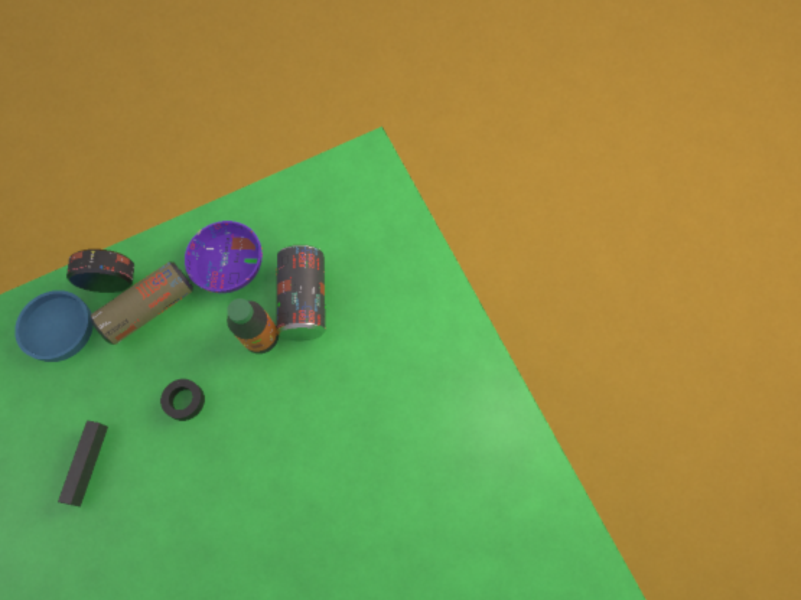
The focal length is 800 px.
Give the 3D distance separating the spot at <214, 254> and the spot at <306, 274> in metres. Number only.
0.172

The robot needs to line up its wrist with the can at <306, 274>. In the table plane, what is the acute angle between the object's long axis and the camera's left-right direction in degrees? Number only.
87

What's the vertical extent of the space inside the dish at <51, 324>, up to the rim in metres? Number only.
0.015

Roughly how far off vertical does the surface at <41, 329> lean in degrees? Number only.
90

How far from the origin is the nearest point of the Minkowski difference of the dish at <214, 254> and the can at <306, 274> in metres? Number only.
0.026

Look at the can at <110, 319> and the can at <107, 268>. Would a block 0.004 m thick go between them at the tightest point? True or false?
True

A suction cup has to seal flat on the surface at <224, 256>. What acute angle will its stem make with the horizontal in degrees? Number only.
90

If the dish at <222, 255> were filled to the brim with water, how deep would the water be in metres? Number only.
0.024

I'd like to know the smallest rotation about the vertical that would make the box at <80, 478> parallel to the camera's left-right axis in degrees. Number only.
78

